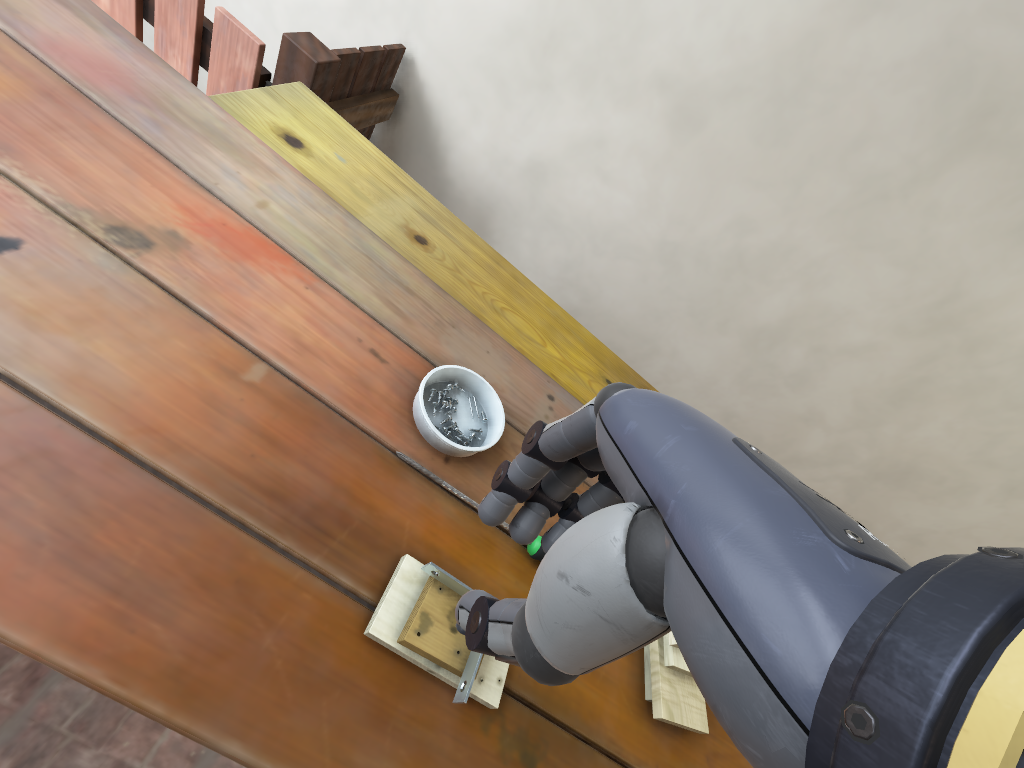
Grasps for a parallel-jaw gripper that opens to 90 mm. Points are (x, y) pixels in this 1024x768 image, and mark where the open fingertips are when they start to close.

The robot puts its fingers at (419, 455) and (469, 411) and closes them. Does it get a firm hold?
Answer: Yes

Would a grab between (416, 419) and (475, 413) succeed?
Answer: No

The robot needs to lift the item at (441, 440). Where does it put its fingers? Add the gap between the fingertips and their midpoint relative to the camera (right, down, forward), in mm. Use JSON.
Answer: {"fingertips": [[403, 420], [465, 416]], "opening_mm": 69, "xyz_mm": [-74, 34, 427]}

